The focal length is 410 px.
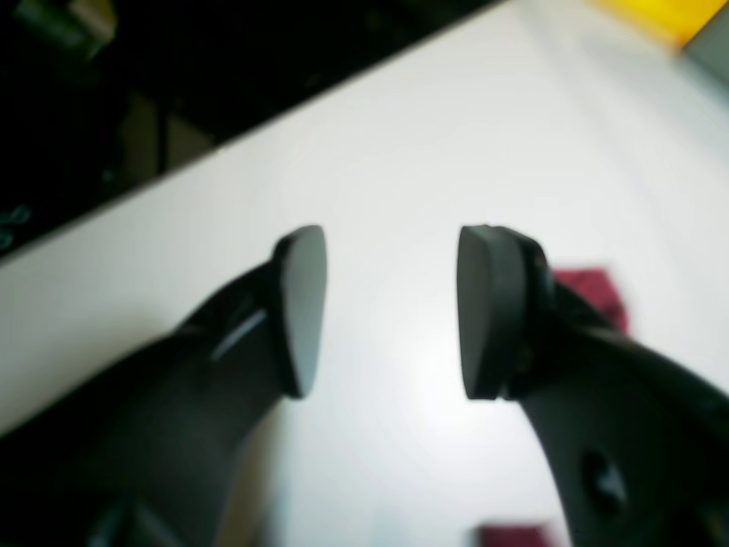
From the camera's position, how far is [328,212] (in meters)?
0.243

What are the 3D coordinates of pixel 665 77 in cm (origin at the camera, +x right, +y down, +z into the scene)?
(31.2, -20.4, 40.3)

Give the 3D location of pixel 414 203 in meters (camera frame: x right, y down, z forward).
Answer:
(0.032, -0.043, 0.257)

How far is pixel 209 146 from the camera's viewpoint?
0.264 metres

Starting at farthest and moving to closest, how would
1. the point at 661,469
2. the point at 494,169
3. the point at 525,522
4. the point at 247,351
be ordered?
1. the point at 494,169
2. the point at 525,522
3. the point at 247,351
4. the point at 661,469

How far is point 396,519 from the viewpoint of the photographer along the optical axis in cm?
17.0

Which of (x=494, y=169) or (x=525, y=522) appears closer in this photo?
(x=525, y=522)

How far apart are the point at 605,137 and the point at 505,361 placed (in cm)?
32.8

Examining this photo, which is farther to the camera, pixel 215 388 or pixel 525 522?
pixel 525 522

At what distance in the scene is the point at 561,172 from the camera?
0.299 metres

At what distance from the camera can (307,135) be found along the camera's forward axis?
27.0cm

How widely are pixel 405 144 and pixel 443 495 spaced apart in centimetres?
21.3

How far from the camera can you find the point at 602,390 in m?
0.066

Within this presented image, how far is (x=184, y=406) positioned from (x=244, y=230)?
0.566 ft

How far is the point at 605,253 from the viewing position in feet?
0.878

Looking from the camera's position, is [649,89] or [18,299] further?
[649,89]

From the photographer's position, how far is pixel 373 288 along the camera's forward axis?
8.80 inches

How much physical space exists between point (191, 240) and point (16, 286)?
74 millimetres

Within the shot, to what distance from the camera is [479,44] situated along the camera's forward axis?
0.362 meters

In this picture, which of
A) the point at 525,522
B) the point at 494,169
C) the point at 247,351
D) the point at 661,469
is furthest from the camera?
the point at 494,169

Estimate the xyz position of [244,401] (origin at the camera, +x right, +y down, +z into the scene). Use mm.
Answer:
(-23, 25, 83)

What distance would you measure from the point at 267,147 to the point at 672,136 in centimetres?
35.5

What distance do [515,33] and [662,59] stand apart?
7.10 inches
